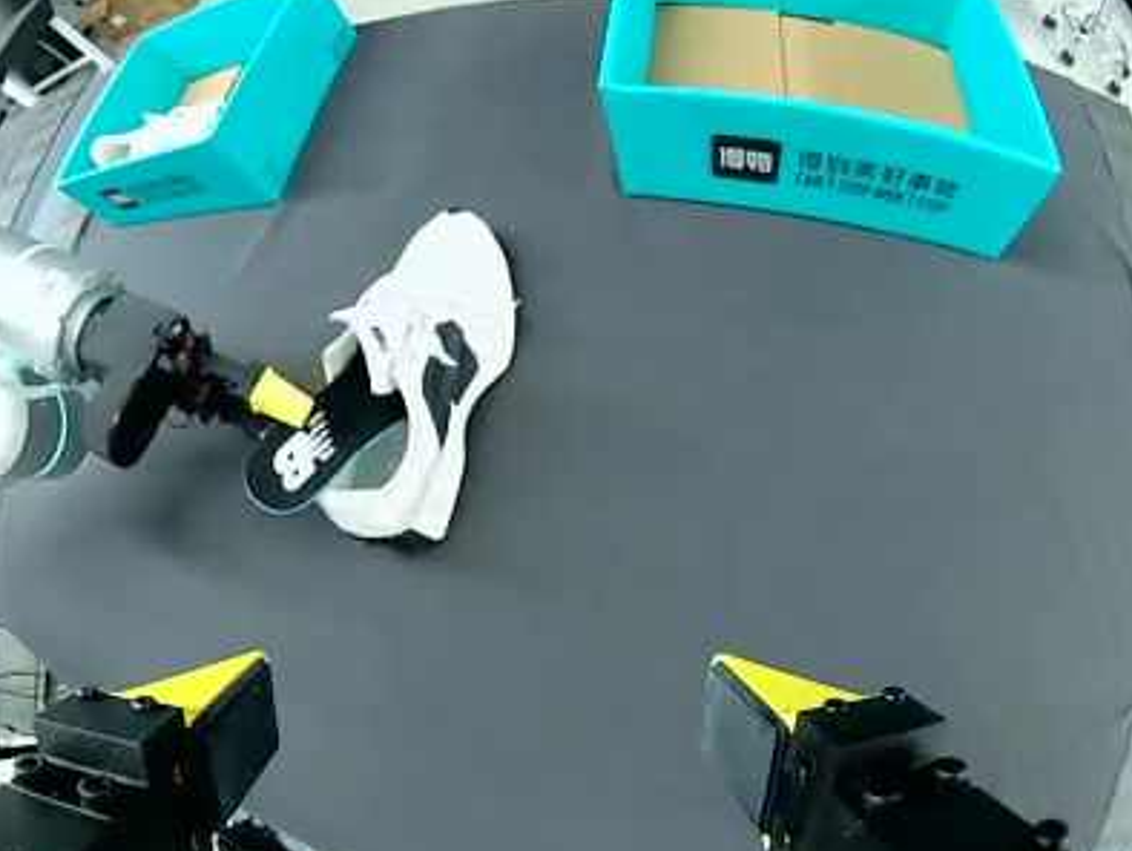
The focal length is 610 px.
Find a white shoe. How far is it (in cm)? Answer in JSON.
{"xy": [432, 329], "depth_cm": 44.7}
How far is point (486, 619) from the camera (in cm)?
46.7
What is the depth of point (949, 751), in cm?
32.7
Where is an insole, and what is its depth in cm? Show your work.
Location: (291, 464)
Opposite edges: (253, 498), (372, 394)
Size in the image = √((372 − 253)² + (498 − 394)²) = 158 px
True size ≈ 11.8 cm
Distance from the camera = focal length × true size / size in the image = 610 × 11.8 / 158 = 45.6 cm
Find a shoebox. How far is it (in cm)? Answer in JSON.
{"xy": [260, 53], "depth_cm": 53.9}
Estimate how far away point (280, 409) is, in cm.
42.4
